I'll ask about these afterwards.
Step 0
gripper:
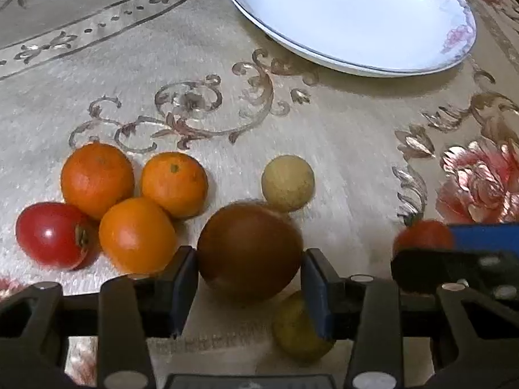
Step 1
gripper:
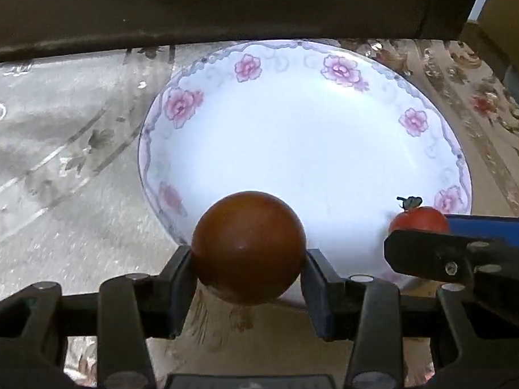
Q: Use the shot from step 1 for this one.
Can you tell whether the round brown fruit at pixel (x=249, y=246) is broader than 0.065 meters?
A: no
